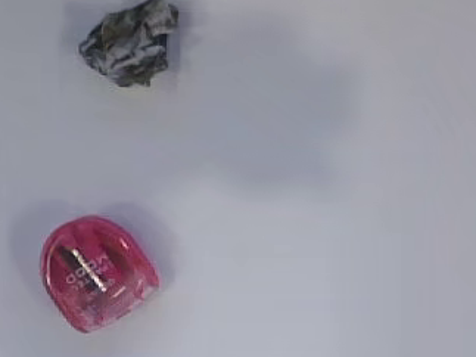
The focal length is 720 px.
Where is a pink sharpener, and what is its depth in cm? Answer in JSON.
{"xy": [98, 275], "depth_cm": 26.7}
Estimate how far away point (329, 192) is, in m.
0.280
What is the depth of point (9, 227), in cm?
28.0
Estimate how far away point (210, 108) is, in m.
0.275
